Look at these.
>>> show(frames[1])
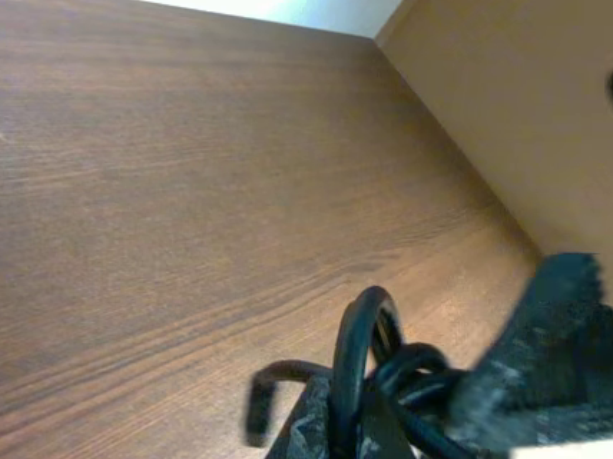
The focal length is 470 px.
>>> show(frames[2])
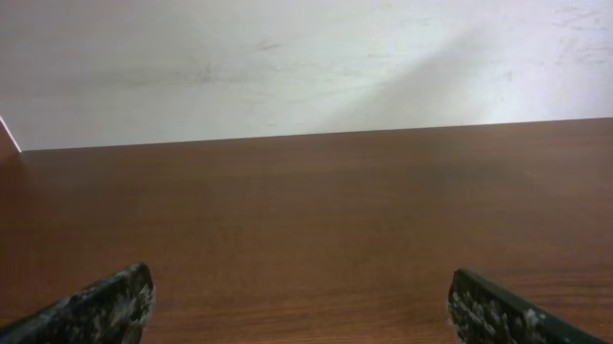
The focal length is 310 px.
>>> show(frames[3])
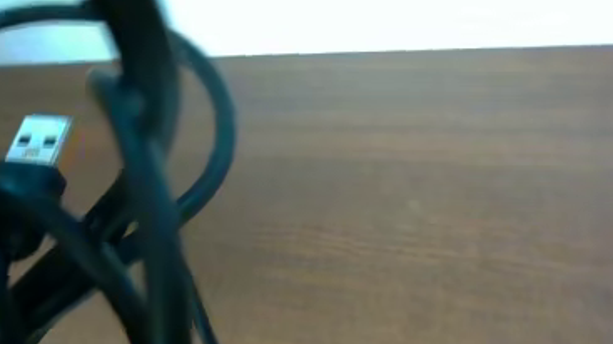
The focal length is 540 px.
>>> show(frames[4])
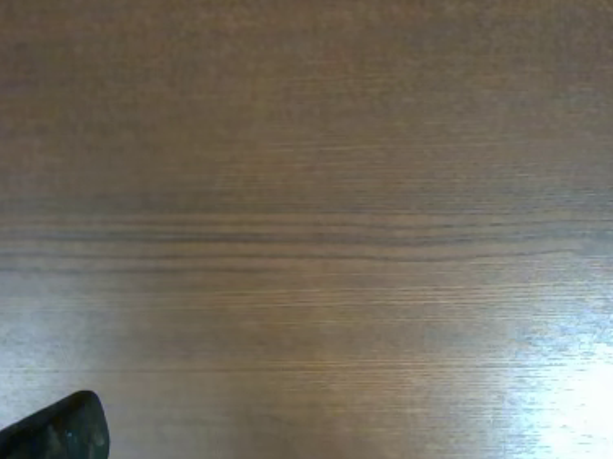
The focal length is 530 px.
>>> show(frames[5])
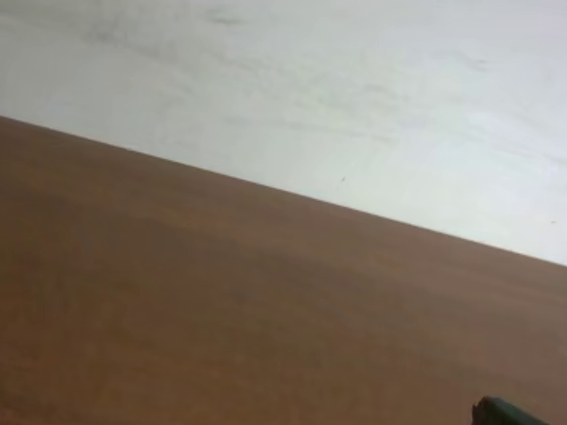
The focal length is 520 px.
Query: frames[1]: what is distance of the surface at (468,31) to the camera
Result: About 32.3 inches
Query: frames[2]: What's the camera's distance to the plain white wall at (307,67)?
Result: About 22.3 inches
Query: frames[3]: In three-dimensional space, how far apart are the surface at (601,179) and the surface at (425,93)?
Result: About 6.9 inches
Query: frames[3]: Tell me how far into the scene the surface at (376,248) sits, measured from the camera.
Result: About 18.5 inches
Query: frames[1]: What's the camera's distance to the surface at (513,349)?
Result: About 5.4 inches
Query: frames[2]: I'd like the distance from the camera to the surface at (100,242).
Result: About 14.6 inches
